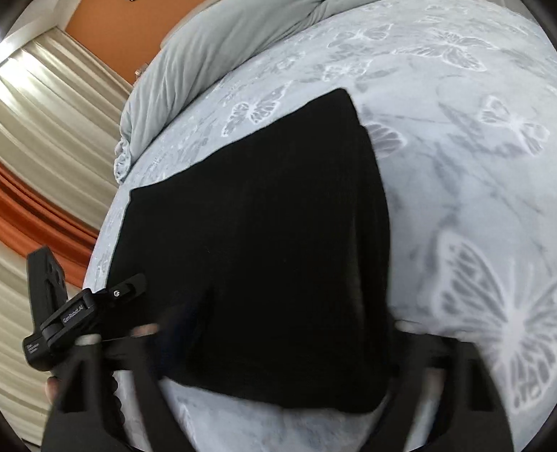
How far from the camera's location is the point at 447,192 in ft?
0.336

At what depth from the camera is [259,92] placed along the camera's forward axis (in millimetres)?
337

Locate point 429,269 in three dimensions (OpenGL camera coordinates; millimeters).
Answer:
(78, -22, -93)

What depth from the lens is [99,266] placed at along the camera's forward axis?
1.578ft

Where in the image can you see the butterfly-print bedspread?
(474,170)

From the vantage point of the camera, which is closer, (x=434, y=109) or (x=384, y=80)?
(x=434, y=109)

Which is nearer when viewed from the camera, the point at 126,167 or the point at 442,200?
the point at 442,200

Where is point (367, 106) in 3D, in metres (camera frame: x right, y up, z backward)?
(0.084, 0.112, -0.173)

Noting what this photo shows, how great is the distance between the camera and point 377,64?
197mm

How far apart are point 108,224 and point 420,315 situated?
882mm

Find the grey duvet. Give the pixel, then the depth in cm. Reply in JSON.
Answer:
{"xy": [212, 46], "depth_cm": 51.1}

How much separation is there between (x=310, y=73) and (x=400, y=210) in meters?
0.274

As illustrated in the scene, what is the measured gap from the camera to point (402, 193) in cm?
12.1

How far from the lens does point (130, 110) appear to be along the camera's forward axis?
68.8 centimetres

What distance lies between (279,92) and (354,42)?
0.174m

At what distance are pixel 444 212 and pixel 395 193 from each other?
0.035m

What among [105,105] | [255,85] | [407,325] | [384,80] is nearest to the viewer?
[407,325]

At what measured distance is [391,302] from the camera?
98 millimetres

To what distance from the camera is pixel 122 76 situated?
144.9 cm
